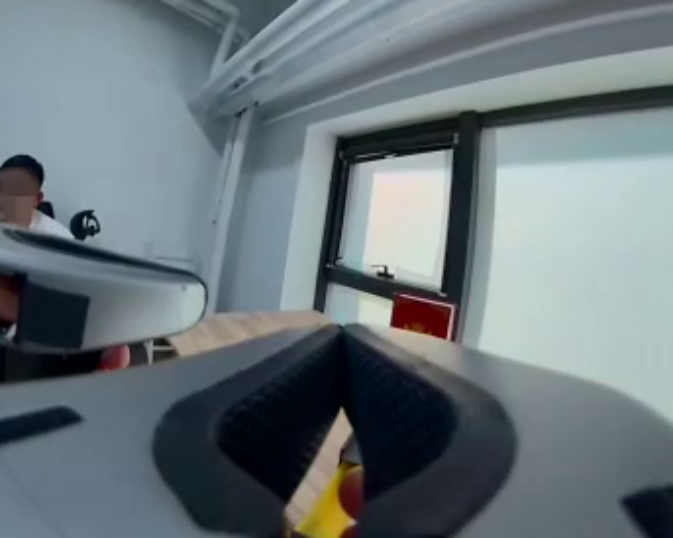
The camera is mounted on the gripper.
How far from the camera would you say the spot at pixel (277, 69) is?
Looks like 4.5 feet.

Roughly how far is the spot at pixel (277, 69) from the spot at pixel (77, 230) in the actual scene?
Approximately 5.4 feet.

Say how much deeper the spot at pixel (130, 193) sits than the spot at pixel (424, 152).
About 1.9 feet.

